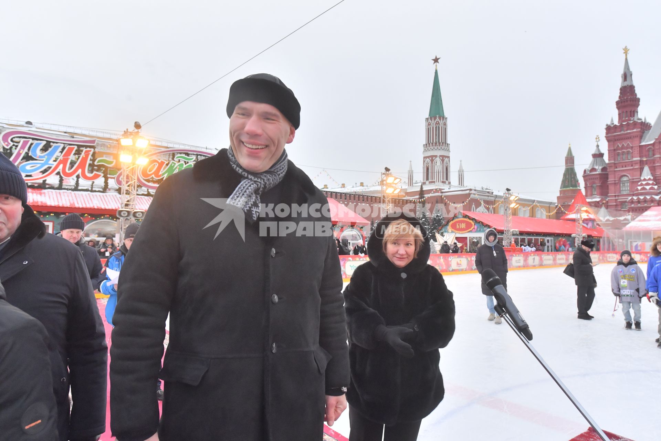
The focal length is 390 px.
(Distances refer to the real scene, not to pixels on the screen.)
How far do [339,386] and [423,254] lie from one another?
0.91 m

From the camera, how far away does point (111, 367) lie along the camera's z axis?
1008 mm

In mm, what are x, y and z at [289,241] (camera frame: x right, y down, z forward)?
(-131, 68, 1244)

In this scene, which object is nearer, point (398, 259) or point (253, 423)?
point (253, 423)

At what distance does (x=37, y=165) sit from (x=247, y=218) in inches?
679

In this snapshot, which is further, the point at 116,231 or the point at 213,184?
the point at 116,231

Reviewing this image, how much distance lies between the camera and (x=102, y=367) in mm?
1347

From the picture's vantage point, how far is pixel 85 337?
1319 mm

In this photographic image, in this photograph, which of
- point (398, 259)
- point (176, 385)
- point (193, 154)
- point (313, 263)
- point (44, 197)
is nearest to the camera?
point (176, 385)

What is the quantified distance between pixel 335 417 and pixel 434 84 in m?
75.9

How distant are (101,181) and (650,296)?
17787mm

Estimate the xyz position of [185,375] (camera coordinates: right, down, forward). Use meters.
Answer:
(-0.39, 0.42, 1.05)

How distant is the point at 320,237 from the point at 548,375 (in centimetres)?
379

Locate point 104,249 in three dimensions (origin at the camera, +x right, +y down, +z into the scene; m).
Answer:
(-6.77, 0.86, 11.61)

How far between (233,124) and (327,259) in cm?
59

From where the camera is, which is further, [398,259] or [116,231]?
[116,231]

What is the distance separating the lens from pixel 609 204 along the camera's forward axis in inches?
1852

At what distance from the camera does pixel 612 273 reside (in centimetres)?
650

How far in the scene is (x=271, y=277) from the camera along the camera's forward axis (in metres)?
1.16

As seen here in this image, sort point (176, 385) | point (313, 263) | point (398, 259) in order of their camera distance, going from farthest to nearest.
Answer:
point (398, 259) → point (313, 263) → point (176, 385)

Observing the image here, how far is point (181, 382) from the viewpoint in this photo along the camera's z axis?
1076 mm

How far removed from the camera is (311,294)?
50.1 inches

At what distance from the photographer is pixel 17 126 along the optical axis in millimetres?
15656
